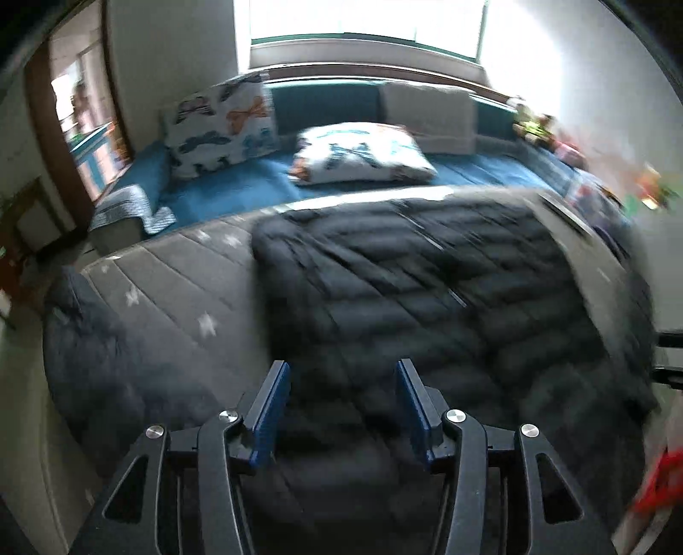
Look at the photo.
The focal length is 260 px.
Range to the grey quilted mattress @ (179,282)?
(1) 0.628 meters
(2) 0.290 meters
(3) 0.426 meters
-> (2) 0.290 meters
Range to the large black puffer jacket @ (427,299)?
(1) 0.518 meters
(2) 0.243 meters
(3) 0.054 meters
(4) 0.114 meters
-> (2) 0.243 meters
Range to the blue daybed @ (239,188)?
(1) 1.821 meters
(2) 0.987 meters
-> (2) 0.987 meters
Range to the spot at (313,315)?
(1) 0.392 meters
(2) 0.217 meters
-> (2) 0.217 meters
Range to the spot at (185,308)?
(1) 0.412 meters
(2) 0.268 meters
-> (2) 0.268 meters
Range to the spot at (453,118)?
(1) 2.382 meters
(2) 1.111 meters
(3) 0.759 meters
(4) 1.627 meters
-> (2) 1.111 meters
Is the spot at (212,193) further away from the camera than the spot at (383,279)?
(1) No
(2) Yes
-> (2) Yes
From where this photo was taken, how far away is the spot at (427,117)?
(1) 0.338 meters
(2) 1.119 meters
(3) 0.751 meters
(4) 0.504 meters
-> (2) 1.119 meters
